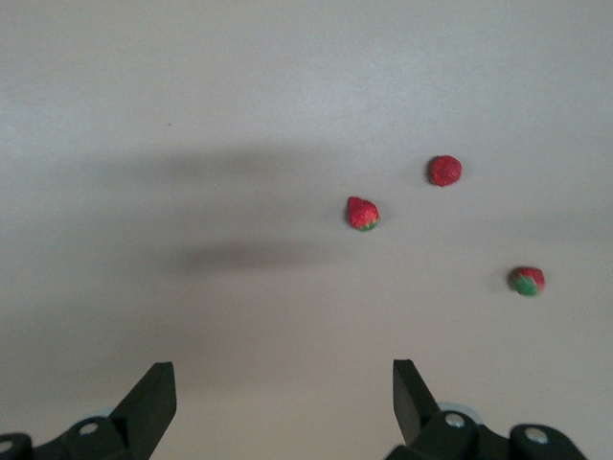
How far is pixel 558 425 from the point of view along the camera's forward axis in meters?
0.493

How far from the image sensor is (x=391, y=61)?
1.212 feet

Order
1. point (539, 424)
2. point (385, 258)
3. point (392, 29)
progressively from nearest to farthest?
point (392, 29) → point (385, 258) → point (539, 424)

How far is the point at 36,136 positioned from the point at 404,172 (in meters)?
0.389

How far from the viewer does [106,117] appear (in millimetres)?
379

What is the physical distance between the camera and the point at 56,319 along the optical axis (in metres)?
0.439

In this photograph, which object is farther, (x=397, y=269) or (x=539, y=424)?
(x=539, y=424)

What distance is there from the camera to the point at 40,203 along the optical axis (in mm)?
402

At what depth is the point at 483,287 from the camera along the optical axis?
0.437 m

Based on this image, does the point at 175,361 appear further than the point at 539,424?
No

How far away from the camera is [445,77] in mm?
374

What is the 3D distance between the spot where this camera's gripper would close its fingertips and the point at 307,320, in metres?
0.285

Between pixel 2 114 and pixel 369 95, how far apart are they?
37.6 centimetres

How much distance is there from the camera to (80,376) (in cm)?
46.1

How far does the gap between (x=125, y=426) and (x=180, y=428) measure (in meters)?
0.437

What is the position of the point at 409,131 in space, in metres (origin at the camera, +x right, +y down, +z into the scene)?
(0.105, -0.105, 0.388)

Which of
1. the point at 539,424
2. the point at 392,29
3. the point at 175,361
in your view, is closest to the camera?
the point at 392,29

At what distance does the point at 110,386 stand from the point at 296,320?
0.833ft

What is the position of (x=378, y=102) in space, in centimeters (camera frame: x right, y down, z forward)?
(7.2, -13.3, 38.0)

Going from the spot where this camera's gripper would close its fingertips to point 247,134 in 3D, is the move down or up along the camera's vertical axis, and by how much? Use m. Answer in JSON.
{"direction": "up", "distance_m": 0.161}

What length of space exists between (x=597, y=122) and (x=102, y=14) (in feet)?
1.680

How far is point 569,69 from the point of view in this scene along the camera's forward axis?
0.373 m

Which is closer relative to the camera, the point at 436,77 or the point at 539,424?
the point at 436,77

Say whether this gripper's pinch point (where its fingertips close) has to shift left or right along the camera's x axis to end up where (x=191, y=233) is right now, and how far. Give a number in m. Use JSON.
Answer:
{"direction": "left", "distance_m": 0.121}

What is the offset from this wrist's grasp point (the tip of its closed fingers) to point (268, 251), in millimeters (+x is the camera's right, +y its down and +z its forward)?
(-35, -37, 257)

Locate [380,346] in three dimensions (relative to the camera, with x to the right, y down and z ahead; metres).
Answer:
(0.088, 0.142, 0.456)

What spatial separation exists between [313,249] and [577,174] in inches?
11.84
